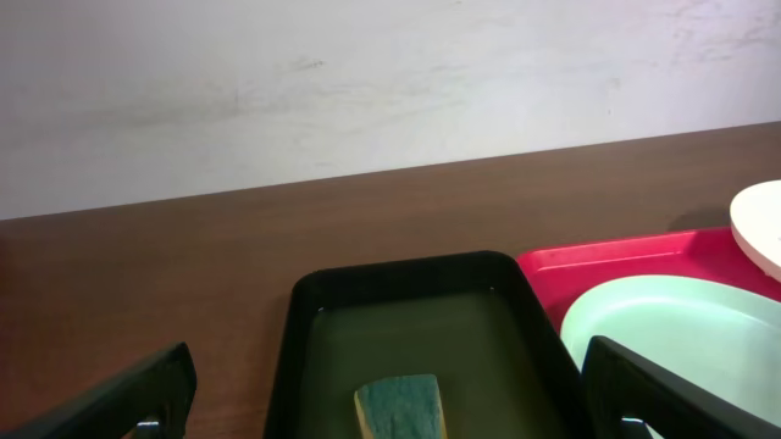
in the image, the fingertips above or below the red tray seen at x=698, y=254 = Below.
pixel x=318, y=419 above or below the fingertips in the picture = Below.
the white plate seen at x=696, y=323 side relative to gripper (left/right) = Right.
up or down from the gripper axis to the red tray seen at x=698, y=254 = Down.
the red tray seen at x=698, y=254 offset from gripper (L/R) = Right 0.294 metres.
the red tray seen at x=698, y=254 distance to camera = 0.376 metres.
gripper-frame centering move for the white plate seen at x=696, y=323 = Right 0.235 metres / down 0.132 metres.
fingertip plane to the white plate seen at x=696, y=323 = 0.166 metres.
